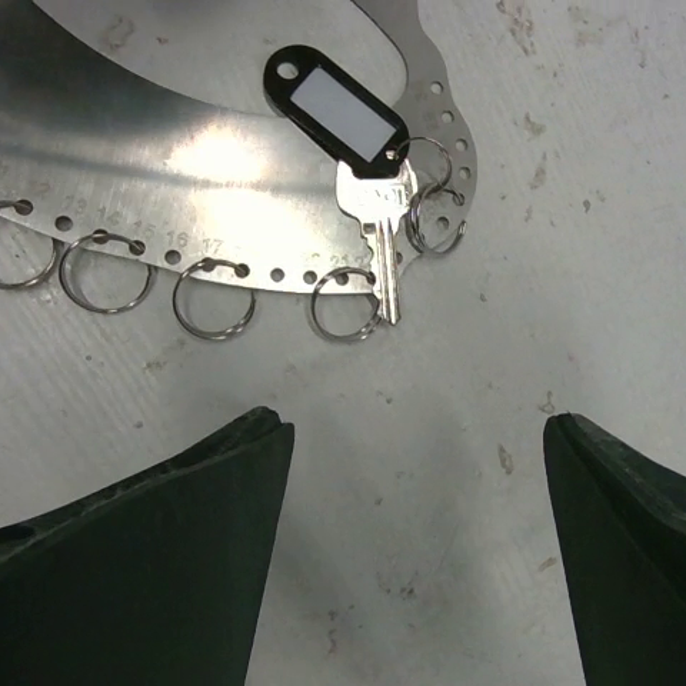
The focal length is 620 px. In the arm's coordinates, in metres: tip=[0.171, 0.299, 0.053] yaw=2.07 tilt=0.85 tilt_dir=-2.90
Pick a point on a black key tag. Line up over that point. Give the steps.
Black key tag: at (358, 129)
Spot straight below the gripper: (372, 389)
Offset right in the image ≈ -0.005 m
Offset up in the image ≈ 0.080 m
Image right, in the arm's axes = (cos(yaw), sin(yaw)) = (cos(2.07), sin(2.07)) = (-0.479, 0.878)
Image up, in the arm's axes = (-sin(yaw), cos(yaw)) = (-0.878, -0.479)
Move = offset right × image right + offset up × image up = -0.005 × (-0.479, 0.878) + 0.080 × (-0.878, -0.479) = (-0.068, -0.043) m
New position = tip + move = (0.171, 0.299) + (-0.068, -0.043) = (0.103, 0.256) m
Length of the move = √((-0.068)² + (-0.043)²) = 0.080 m
Lined up before the move (within 0.02 m)? 0.080 ≥ 0.02, so no
